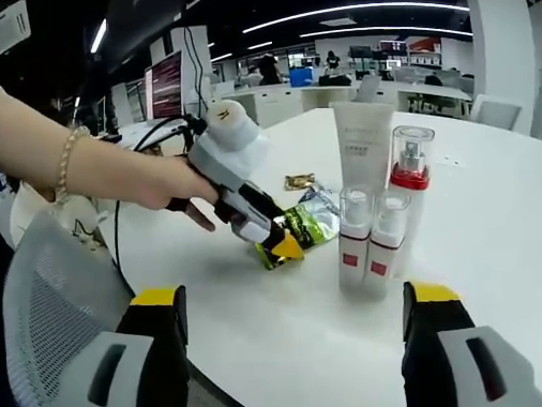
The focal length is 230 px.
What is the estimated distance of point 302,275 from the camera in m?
0.271

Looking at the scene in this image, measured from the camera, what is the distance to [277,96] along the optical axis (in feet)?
8.958

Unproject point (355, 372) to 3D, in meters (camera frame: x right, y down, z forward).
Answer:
(0.071, 0.157, 0.155)

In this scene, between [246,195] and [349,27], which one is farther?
[349,27]

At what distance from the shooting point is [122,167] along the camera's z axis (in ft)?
0.624

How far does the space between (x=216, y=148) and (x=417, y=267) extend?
271 millimetres

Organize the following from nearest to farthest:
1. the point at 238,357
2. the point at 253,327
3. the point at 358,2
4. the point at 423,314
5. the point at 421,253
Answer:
1. the point at 423,314
2. the point at 238,357
3. the point at 253,327
4. the point at 421,253
5. the point at 358,2

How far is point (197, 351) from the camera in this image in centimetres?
20.0

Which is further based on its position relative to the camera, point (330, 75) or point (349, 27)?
point (349, 27)

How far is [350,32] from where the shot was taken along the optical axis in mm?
4347

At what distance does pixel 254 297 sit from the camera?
0.257 metres

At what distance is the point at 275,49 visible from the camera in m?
4.956

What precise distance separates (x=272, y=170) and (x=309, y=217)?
252 mm

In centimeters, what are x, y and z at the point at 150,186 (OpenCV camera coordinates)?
(-12.4, -1.5, 20.9)

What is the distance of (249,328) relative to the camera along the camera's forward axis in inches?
8.71

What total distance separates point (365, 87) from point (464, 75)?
2.596m

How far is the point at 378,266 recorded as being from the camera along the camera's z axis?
0.189m

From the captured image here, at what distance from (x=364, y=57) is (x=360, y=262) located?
5.832 m

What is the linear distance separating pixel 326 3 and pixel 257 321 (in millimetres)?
5593

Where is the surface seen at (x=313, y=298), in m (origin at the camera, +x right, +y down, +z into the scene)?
(0.046, 0.109, 0.239)

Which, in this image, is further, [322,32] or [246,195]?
[322,32]

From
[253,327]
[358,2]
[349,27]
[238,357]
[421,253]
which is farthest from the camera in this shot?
[349,27]

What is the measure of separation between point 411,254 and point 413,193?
126mm
